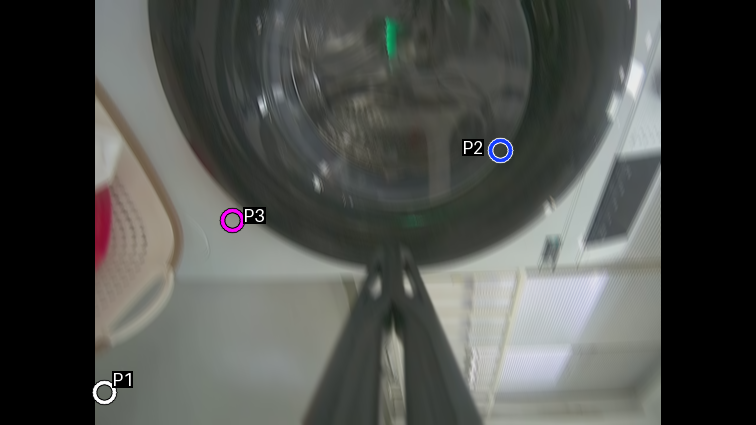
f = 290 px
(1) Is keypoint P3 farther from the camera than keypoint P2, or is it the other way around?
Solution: keypoint P3
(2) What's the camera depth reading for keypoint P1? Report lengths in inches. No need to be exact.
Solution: 17 inches
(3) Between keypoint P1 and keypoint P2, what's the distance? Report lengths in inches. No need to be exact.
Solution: 28 inches
